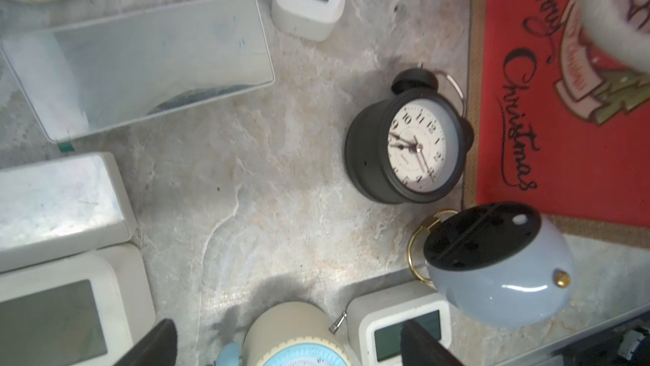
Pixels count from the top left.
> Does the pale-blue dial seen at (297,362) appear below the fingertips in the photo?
Yep
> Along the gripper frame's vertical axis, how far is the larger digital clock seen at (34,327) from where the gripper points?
4 cm down
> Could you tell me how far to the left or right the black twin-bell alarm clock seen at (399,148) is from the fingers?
8 cm to the right
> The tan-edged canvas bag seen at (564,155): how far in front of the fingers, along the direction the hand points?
11 cm
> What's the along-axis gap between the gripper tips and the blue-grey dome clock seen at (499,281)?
5 cm
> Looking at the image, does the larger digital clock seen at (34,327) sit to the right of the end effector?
Nope
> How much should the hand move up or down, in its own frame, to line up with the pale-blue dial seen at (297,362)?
10 cm down
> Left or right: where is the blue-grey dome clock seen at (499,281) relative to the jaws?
Right
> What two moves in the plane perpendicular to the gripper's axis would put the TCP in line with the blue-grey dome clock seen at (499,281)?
13 cm to the right, 3 cm down
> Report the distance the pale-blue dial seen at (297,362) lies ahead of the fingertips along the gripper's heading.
4 cm
